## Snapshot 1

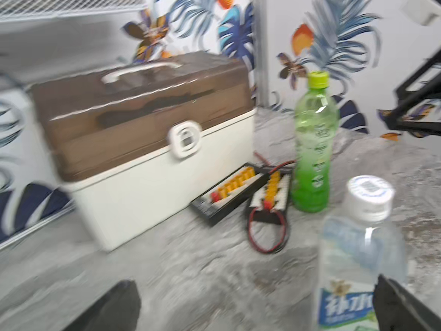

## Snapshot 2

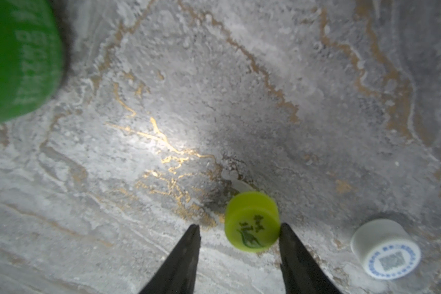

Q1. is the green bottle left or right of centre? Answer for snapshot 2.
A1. Left.

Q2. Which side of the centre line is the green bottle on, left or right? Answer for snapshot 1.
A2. Right.

